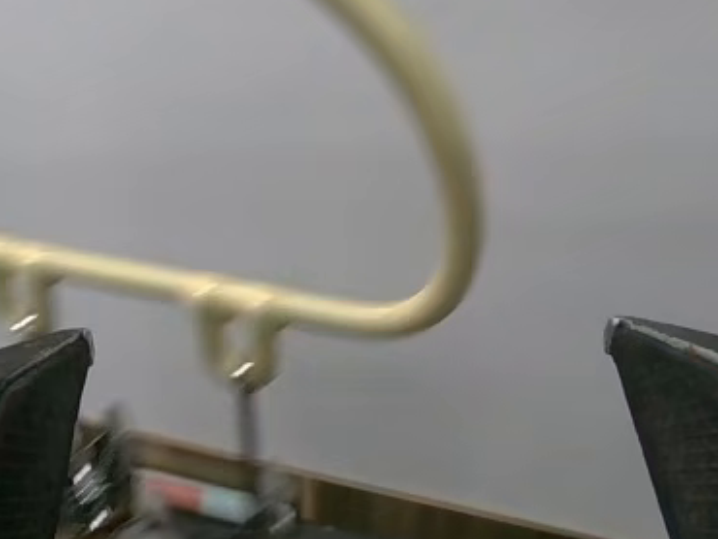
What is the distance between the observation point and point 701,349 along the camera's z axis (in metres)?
0.090

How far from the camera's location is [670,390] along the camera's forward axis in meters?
0.095

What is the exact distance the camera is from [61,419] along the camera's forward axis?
0.090 meters

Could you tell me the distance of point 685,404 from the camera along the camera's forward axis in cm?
9.1

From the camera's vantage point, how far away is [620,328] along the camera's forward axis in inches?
4.26

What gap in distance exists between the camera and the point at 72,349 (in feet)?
0.312

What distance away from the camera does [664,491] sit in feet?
0.318
